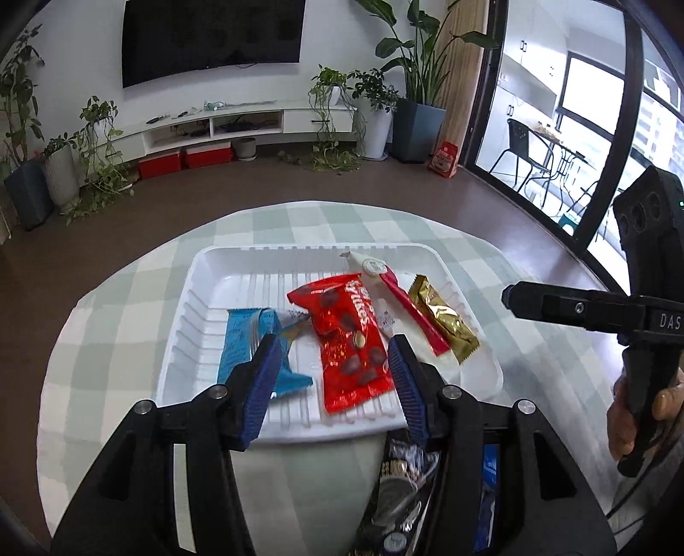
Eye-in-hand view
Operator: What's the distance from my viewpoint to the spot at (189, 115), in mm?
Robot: roughly 1405 mm
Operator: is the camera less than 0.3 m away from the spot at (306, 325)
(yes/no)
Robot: yes
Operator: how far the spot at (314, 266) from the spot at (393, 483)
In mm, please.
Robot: roughly 241 mm
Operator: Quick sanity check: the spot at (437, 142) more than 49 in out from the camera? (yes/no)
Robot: yes
